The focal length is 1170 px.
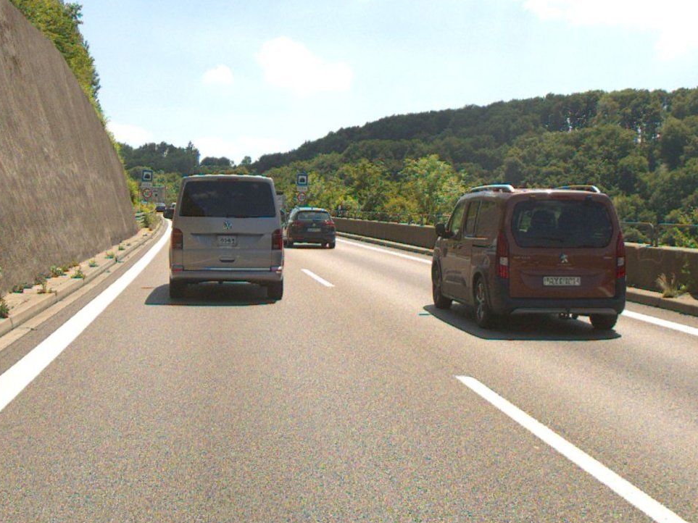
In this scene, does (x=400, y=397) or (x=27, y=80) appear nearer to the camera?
(x=400, y=397)

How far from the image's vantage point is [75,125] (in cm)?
3436

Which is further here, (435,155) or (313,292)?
(435,155)

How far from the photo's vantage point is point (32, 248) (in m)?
20.6

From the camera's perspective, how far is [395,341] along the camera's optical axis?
13808 millimetres

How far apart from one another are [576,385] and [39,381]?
4.81 m

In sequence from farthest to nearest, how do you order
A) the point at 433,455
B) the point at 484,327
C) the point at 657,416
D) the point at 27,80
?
the point at 27,80, the point at 484,327, the point at 657,416, the point at 433,455

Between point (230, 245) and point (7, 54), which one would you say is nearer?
point (230, 245)

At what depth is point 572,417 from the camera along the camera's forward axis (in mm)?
8967

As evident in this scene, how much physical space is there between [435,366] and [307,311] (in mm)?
5613

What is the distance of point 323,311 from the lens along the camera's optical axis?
17418mm

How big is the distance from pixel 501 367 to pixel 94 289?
1093cm

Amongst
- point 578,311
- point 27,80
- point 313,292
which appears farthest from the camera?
point 27,80

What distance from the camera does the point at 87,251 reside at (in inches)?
1132

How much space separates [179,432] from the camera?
317 inches

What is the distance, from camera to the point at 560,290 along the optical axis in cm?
1465

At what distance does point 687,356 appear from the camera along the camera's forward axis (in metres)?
13.2

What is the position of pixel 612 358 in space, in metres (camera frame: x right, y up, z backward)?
(2.79, -0.98, -12.83)

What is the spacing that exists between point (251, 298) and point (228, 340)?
19.6 feet

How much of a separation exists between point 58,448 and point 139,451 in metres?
0.52

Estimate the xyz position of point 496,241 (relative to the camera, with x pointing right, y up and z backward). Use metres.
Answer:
(1.89, 0.25, -15.20)

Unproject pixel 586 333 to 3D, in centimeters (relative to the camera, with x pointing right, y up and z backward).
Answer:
(299, -87, -1517)

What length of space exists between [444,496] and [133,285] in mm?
16205
